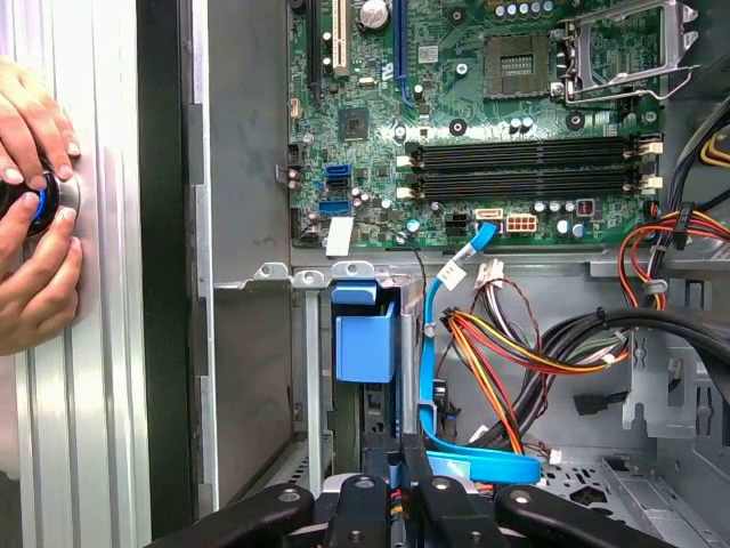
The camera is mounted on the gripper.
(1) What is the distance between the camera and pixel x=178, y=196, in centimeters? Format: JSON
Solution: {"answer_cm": 17.5}
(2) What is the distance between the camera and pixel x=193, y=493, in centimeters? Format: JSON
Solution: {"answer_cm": 18.0}
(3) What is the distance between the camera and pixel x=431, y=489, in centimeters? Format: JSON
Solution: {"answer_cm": 11.0}
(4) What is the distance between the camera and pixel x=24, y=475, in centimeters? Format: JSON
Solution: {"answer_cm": 40.4}
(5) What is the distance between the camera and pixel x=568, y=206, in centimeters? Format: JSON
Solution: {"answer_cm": 28.5}
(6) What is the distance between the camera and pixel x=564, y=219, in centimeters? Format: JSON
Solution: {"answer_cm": 29.2}
